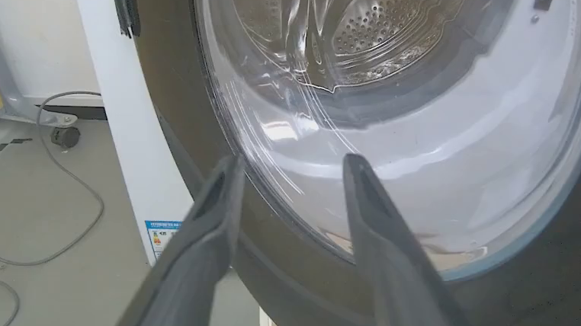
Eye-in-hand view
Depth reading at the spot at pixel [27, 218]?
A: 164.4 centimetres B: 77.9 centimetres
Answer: B
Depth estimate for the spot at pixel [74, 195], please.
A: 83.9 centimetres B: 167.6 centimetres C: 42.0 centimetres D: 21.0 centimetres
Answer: A
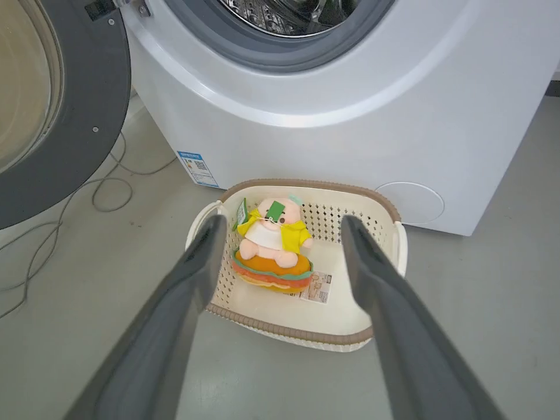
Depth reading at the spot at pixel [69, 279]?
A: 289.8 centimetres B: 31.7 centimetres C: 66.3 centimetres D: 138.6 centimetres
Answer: C
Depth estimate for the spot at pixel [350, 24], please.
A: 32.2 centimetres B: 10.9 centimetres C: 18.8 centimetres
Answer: A
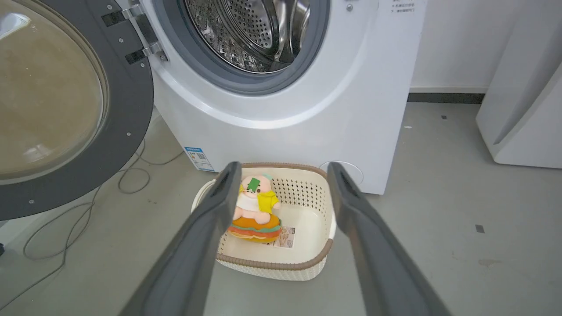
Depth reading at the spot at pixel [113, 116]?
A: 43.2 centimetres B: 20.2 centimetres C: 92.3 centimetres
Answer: A
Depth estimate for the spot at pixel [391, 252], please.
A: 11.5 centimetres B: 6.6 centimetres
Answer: B
